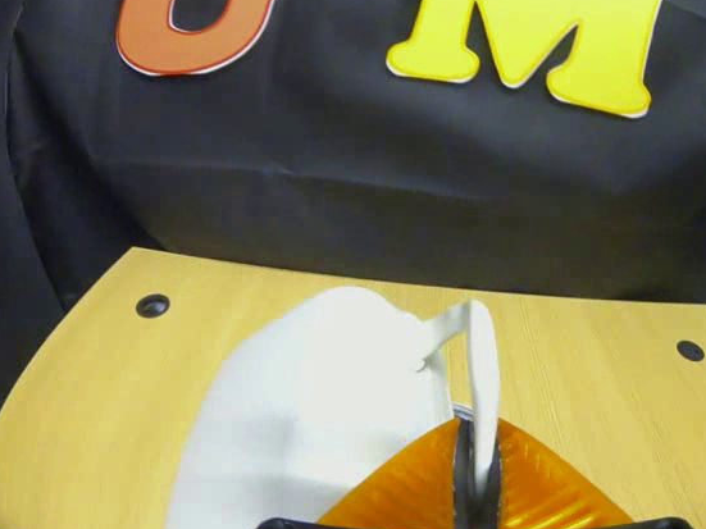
the surface at (609, 74) to the surface at (299, 274) dist - 54.0 centimeters
camera-to-surface at (404, 195) distance - 52.5 centimeters
the surface at (360, 188) depth - 53.0 centimeters
